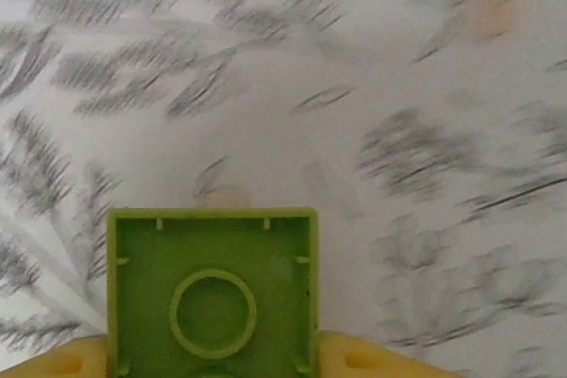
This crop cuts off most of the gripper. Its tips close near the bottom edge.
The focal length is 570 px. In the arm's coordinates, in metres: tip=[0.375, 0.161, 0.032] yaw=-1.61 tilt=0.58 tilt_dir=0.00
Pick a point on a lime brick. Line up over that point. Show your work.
Lime brick: pixel (213, 355)
Going straight down, the gripper lands at: (210, 367)
Gap right in the image ~ 0.001 m
Gap up in the image ~ 0.004 m
Image right, in the arm's axes = (cos(yaw), sin(yaw)) = (cos(-1.61), sin(-1.61)) = (-0.039, -0.999)
Image up, in the arm's axes = (-sin(yaw), cos(yaw)) = (0.999, -0.039)
Move = gap right * image right + gap up * image up = 0.001 * (-0.039, -0.999) + 0.004 * (0.999, -0.039) = (0.004, -0.001) m
New position = tip + move = (0.375, 0.161) + (0.004, -0.001) = (0.379, 0.160) m
Distance to move = sqrt(0.004**2 + (-0.001)**2) = 0.004 m
Lined up before the move (within 0.02 m)? 0.004 < 0.02, so yes
